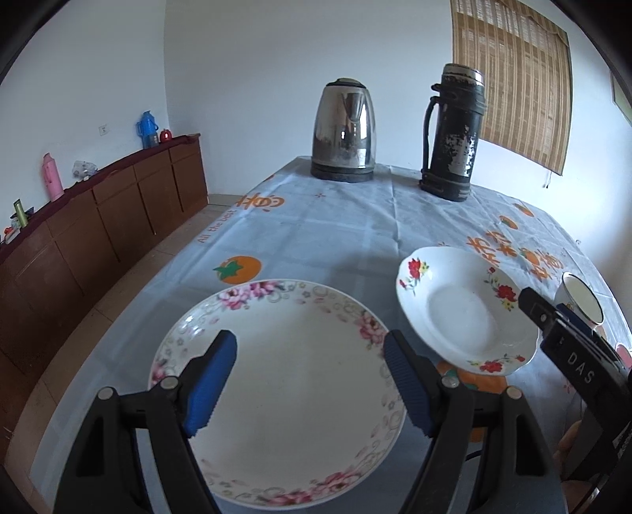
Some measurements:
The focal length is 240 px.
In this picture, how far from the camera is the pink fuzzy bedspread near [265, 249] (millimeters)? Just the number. Not in this picture.
Find a pink-flowered plate and give the pixel. [284, 395]
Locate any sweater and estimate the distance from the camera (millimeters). No sweater visible.
Do you have the tablecloth in sight? Write 1 for yes and 0 for no. 1
